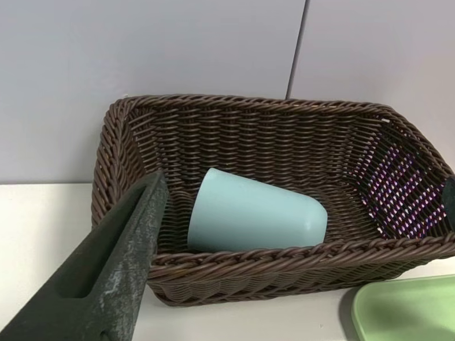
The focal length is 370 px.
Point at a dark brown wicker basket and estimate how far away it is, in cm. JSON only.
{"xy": [265, 123], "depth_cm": 37.8}
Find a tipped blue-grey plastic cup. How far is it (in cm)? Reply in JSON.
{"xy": [253, 214], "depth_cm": 28.7}
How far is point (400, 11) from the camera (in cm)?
34.3
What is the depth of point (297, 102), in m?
0.380
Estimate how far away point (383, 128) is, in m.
0.405
